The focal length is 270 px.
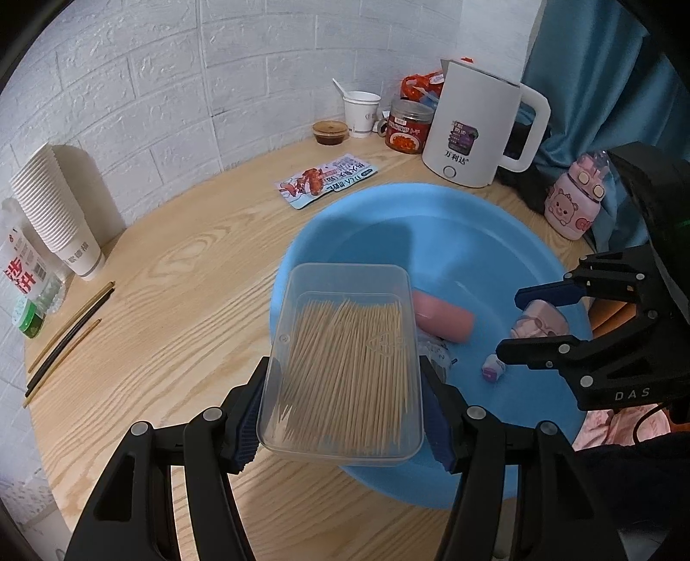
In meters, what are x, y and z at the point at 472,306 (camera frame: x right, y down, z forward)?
(0.128, 0.013, 0.241)

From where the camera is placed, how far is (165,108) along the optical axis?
0.725 feet

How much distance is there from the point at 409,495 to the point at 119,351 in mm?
284

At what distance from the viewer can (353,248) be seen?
0.672 feet

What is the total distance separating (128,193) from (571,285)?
0.49 m

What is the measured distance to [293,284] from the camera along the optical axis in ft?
0.39

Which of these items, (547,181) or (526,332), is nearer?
(526,332)

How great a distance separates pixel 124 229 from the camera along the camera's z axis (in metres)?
0.29

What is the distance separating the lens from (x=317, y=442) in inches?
3.24

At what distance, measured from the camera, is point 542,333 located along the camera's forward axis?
12.5 centimetres

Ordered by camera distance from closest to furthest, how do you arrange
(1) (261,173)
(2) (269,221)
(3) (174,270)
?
(3) (174,270) → (2) (269,221) → (1) (261,173)

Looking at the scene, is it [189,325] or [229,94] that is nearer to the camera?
[189,325]

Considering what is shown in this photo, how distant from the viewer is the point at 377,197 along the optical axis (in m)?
0.20

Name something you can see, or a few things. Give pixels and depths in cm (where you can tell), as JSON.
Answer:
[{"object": "red jar", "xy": [406, 130], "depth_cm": 38.3}, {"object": "wooden table", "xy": [173, 281], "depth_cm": 24.7}, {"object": "white kettle", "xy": [475, 125], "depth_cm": 29.5}, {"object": "pink bottle", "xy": [572, 203]}, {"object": "spoon", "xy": [339, 87], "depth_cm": 38.5}, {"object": "snack packet", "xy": [326, 181], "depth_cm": 34.0}]

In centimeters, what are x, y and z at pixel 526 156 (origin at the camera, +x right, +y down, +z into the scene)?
(29.6, -22.1, 30.9)

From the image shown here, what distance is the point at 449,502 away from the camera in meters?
0.09

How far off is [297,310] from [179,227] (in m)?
0.28

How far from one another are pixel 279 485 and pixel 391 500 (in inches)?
3.39
